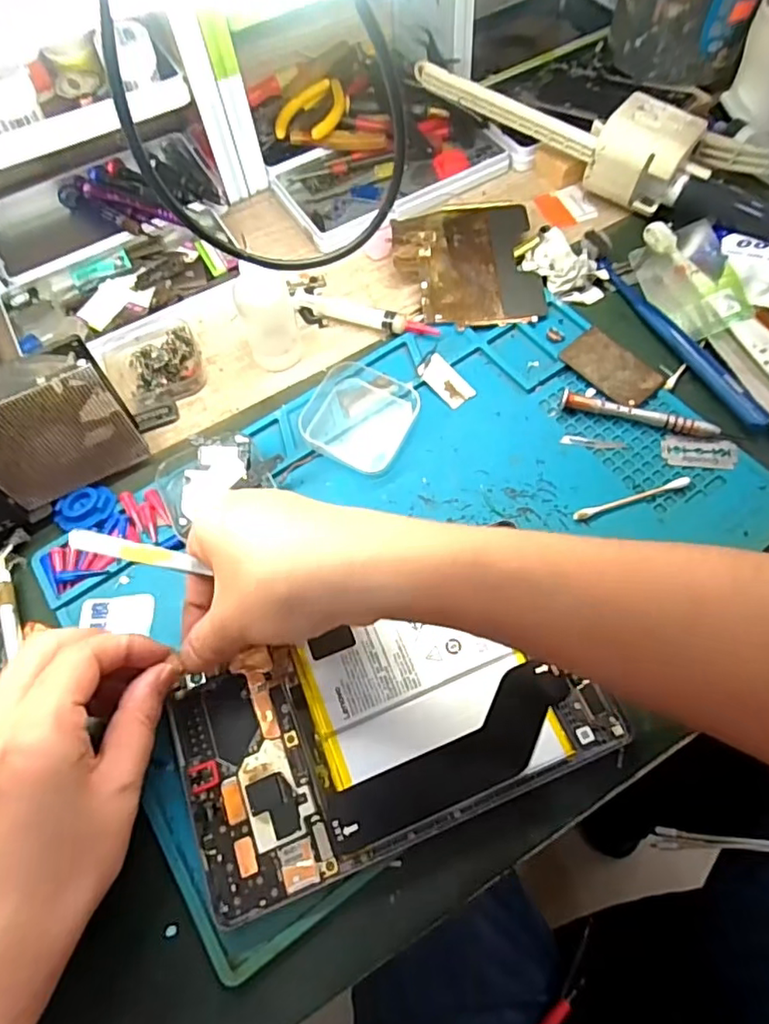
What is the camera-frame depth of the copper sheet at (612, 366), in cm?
38.0
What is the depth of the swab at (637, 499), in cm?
34.1
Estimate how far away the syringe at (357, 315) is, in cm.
41.2
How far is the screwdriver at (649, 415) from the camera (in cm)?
36.0
